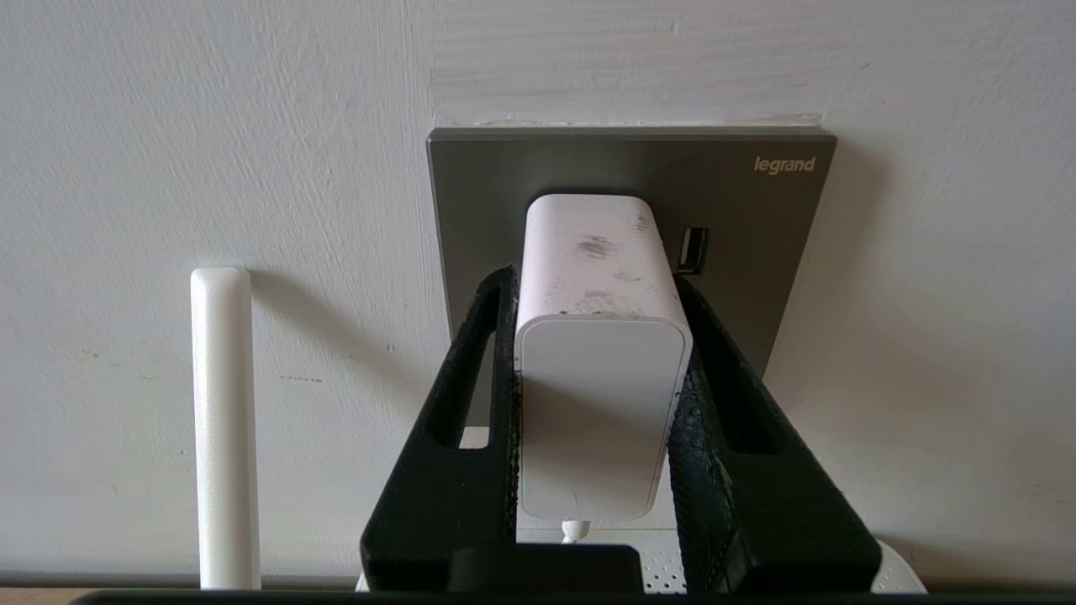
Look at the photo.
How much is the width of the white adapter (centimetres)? about 3.0cm
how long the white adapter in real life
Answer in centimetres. about 7.3cm
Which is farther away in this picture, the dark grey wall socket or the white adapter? the dark grey wall socket
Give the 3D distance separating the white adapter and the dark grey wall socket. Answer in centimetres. about 5.8cm
